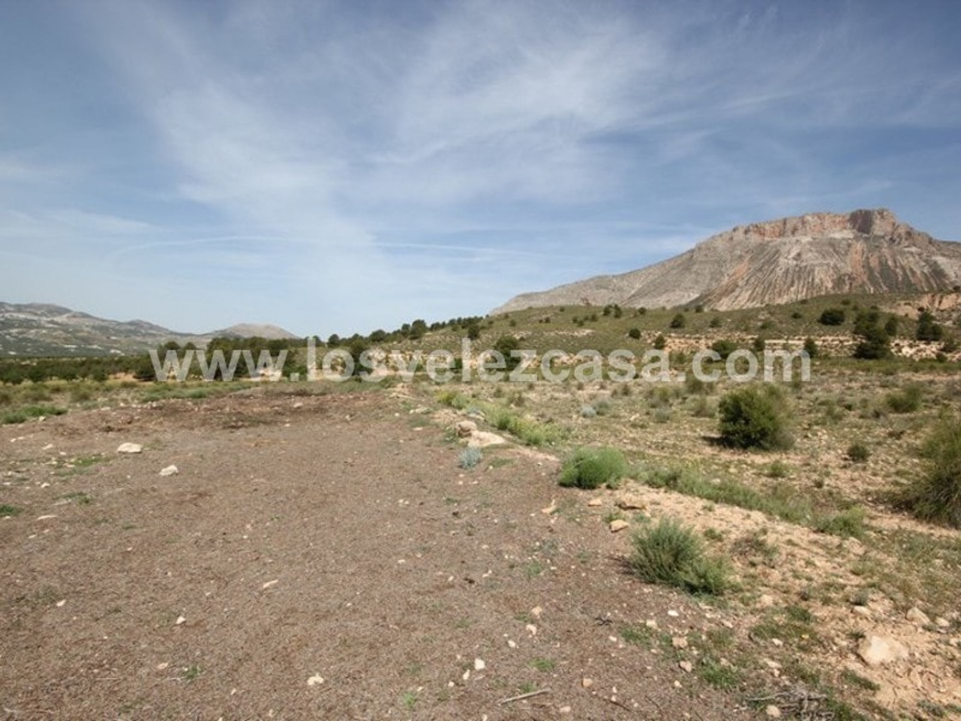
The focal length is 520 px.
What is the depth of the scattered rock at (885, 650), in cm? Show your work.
Edge pixels: (858, 646), (907, 657)
Physical size ≈ 36.9 cm
Size in pixels = √((907 - 858)² + (657 - 646)²) = 50 px
Distance = focal length · physical size / size in pixels = 520 · 36.9 / 50 = 383.8 cm
